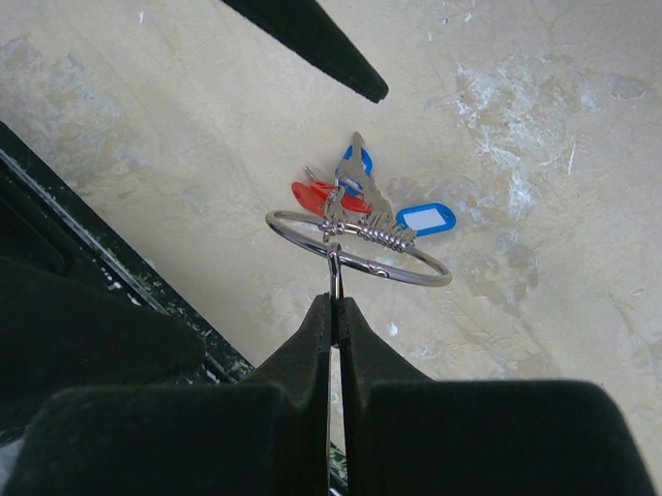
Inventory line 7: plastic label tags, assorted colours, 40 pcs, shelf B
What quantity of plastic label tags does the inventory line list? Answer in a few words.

40 pcs

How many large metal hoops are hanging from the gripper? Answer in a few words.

One large hoop

With the spot at pixel 73,326 as zero, what's the depth of the spot at pixel 570,109?

16.5 cm

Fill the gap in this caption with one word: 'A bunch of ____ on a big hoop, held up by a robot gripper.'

Keys

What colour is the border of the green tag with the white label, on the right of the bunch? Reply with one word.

Blue

